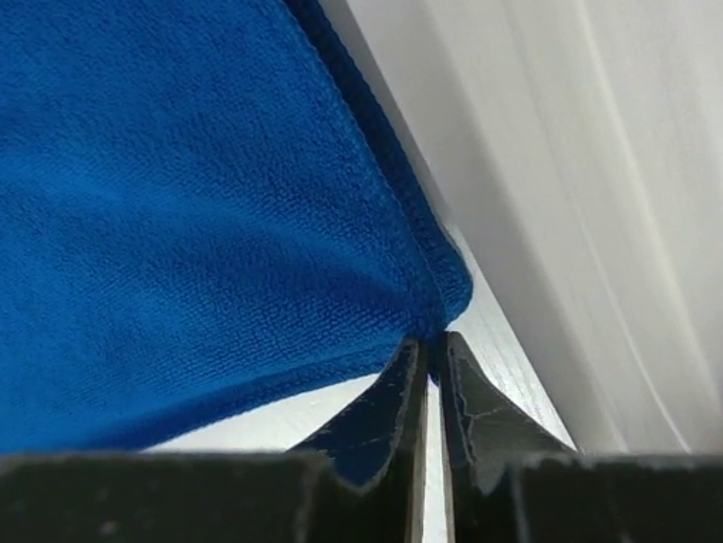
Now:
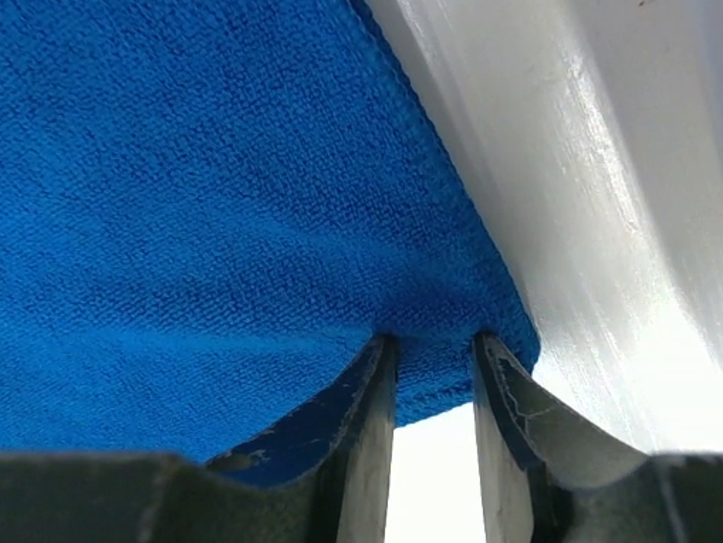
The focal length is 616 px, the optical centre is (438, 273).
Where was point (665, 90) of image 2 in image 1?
[526, 66]
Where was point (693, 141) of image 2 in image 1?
[551, 106]
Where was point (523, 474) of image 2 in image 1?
on the gripper
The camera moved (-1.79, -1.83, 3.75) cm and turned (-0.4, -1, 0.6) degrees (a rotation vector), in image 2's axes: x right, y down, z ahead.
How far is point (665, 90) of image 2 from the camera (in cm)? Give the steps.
Match in image 1: (526, 66)
Lens distortion: small
Corrected for the turn = (526, 66) rotated by (0.4, 1, -0.6) degrees = (535, 60)
Parallax in x = 535 - 665 = -130 px
Pixels from centre = 535 - 438 = 97 px
Depth = (focal length × move right - pixels from centre × move ahead) / parallax = (616 × (-1.79) - 97 × 3.75) / (-130) = (-1102.64 - 363.75) / (-130) = -1466.39 / (-130) = 11.3 cm
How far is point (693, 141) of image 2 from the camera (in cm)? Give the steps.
Match in image 1: (551, 106)
Lens distortion: small
Corrected for the turn = (551, 106) rotated by (0.4, 1, -0.6) degrees = (561, 100)
Parallax in x = 561 - 693 = -132 px
Pixels from centre = 561 - 438 = 123 px
Depth = (focal length × move right - pixels from centre × move ahead) / parallax = (616 × (-1.79) - 123 × 3.75) / (-132) = (-1102.64 - 461.25) / (-132) = -1563.89 / (-132) = 11.8 cm
